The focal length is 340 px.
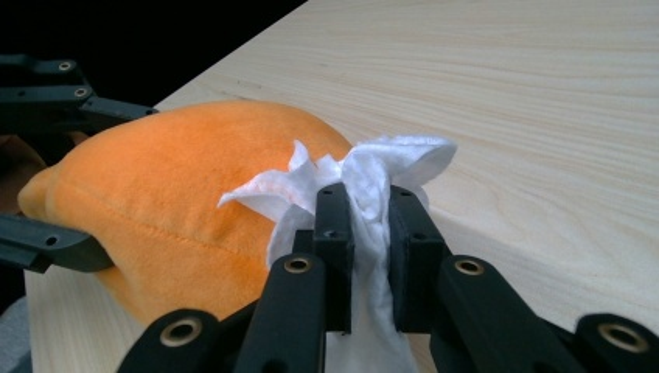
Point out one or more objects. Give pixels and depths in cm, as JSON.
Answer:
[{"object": "crumpled white wet wipe", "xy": [366, 187], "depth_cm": 9.6}, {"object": "plush", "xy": [171, 193], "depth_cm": 12.2}]

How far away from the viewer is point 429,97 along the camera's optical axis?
10.47 inches

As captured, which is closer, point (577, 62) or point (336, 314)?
point (336, 314)

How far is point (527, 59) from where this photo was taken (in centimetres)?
25.5

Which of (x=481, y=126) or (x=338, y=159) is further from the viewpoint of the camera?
(x=481, y=126)

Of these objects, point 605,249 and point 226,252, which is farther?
point 605,249

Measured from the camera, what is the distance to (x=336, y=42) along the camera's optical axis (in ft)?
1.348

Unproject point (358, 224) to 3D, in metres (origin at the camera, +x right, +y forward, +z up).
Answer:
(0.008, 0.089, -0.010)

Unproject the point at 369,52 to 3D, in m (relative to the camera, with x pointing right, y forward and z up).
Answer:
(0.043, 0.361, 0.144)

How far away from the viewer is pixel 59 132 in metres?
0.172

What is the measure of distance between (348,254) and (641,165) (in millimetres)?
178

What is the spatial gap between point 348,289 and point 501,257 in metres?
0.114

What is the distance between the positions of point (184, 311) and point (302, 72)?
360mm

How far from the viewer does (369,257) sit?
8.5 centimetres

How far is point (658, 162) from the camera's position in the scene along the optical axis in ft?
0.537

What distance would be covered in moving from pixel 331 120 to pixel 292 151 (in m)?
0.177

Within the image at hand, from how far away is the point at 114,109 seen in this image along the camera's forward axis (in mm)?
149

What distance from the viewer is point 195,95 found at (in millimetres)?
457
